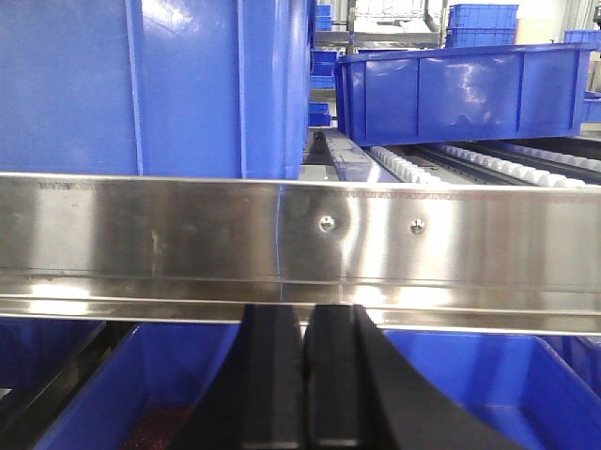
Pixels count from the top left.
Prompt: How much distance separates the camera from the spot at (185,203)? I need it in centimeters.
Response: 29.4

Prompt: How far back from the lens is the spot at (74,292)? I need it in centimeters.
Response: 30.6

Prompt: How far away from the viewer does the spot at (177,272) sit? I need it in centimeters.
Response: 30.0

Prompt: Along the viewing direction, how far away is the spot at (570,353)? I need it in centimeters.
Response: 89.8

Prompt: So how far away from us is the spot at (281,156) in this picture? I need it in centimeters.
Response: 30.3

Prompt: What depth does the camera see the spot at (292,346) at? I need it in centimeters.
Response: 9.3

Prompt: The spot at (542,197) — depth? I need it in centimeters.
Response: 28.4

